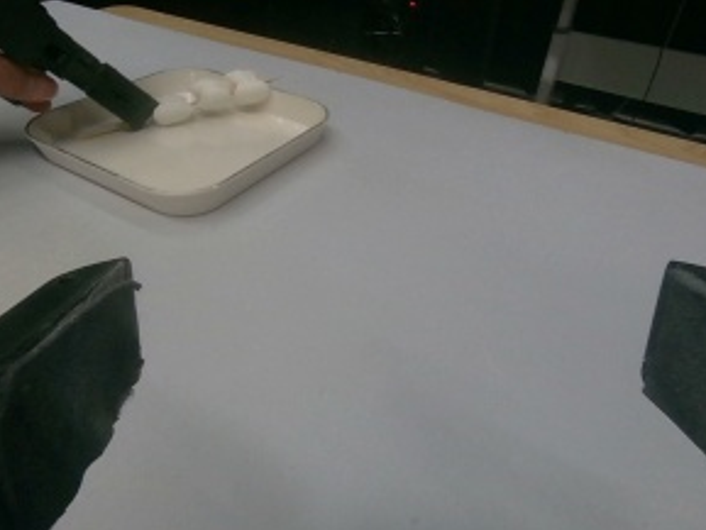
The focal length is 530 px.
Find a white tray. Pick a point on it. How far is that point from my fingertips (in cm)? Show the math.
Where the fingertips would meet: pixel (378, 282), depth ≈ 11.2 cm
White tray: pixel (179, 167), depth ≈ 32.3 cm
Forward = object depth - fingertip depth = 32.3 - 11.2 = 21.1 cm
Right of the fingertips ≈ -10.4 cm
Down from the fingertips ≈ -5.7 cm
Distance = √(forward² + right² + down²) = √(21.1² + (-10.4)² + (-5.7)²) = 24.2 cm
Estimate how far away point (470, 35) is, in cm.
173.1
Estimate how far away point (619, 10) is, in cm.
148.5
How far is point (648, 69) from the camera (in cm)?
151.5
